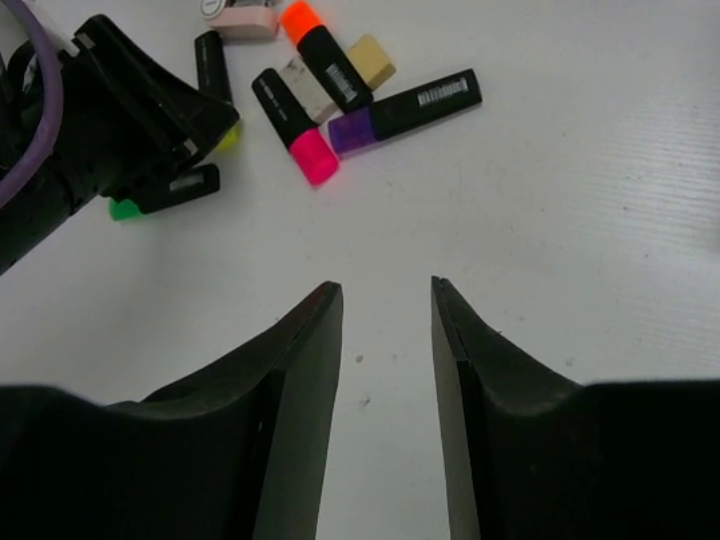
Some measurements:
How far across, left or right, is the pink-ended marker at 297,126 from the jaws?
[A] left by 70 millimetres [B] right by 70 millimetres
A
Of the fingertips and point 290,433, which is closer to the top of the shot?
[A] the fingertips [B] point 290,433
A
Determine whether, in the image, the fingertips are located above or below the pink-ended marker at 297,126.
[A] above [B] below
B
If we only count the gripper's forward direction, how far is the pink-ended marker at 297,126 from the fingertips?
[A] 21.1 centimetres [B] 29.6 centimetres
A
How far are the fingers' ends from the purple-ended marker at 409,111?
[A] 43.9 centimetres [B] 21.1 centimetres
B
